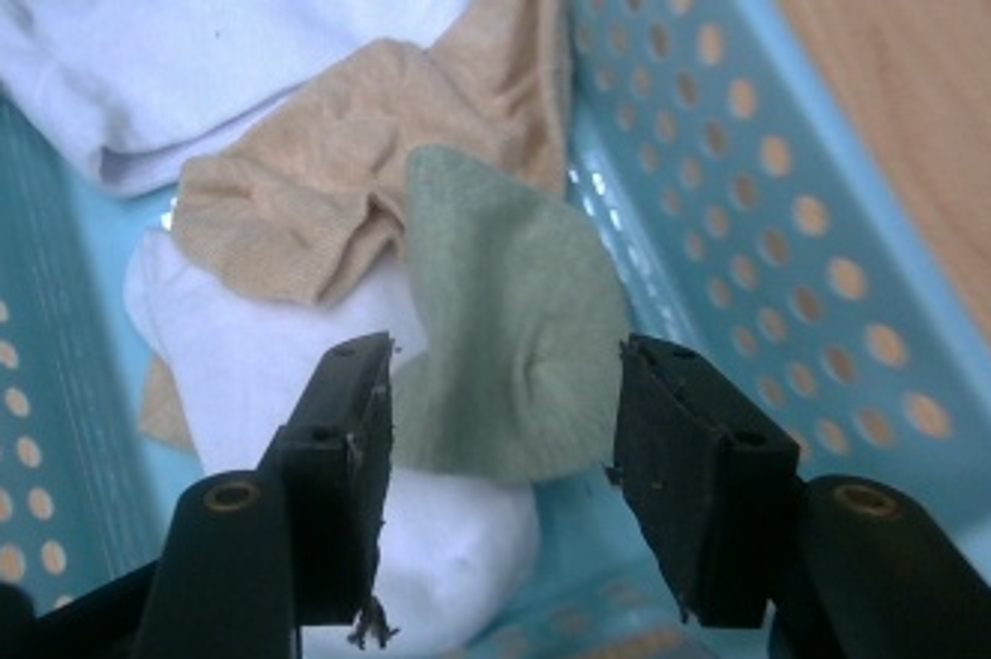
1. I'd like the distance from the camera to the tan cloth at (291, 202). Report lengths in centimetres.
19.3 cm, roughly.
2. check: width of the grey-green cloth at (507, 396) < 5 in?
yes
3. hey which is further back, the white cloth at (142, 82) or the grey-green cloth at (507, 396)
The white cloth is farther.
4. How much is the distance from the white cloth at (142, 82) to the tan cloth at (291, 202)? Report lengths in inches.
They're about 2.9 in apart.
